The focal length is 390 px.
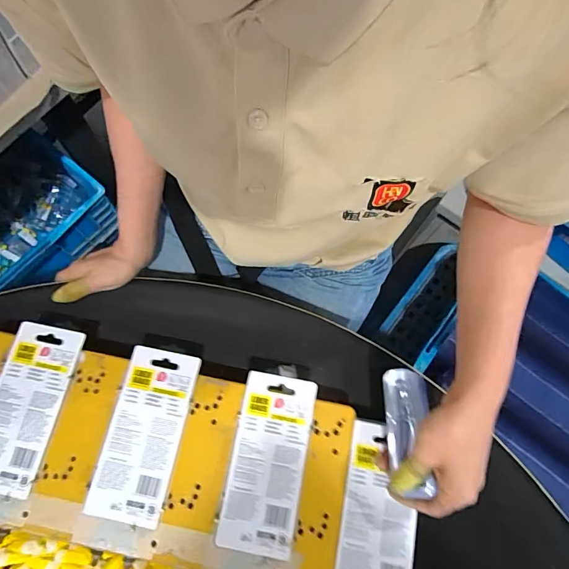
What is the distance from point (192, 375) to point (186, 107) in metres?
0.267

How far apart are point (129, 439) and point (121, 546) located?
0.093 meters

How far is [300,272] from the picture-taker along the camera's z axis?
1.762ft

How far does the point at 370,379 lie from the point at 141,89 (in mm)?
363

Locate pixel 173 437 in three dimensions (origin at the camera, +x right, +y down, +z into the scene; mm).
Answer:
(-110, 151, 388)

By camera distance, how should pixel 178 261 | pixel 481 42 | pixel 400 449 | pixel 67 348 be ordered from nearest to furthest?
1. pixel 481 42
2. pixel 400 449
3. pixel 67 348
4. pixel 178 261

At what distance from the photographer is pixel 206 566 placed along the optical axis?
35.4 centimetres

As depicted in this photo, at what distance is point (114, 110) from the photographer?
427mm

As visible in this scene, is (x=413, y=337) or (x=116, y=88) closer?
(x=116, y=88)

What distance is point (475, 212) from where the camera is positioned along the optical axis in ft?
1.228

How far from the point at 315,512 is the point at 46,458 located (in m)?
0.263

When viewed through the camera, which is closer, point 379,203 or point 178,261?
point 379,203

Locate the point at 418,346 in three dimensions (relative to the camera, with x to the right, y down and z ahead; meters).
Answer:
(0.253, 0.117, 0.744)

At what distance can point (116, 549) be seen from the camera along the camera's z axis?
0.359 metres

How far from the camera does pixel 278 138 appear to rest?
0.231 meters

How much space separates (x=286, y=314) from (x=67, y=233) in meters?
0.484

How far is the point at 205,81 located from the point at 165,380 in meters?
0.293

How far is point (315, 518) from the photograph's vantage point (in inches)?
14.60

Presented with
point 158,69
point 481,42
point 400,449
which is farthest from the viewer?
point 400,449

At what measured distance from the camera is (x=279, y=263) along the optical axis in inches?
15.94

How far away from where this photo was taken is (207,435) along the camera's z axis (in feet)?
1.281

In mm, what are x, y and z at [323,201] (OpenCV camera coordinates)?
(27, -56, 265)
